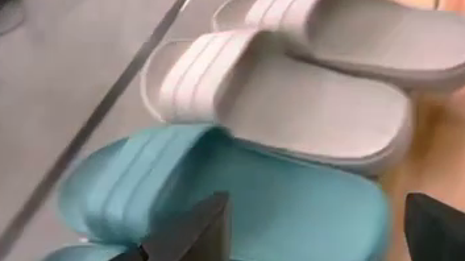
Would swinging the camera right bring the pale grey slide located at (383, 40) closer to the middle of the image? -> yes
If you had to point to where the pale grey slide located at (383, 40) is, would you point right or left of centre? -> right
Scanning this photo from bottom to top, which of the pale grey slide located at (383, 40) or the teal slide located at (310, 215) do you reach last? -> the pale grey slide
